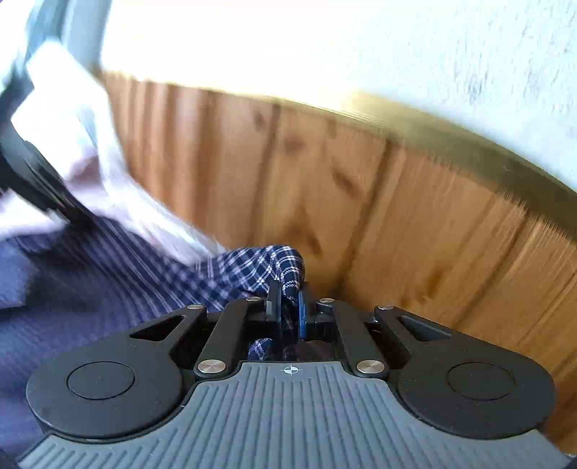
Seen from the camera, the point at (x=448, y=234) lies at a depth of 14.6 cm.
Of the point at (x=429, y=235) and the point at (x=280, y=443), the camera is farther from the point at (x=429, y=235).
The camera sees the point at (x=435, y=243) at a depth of 15.2 cm.
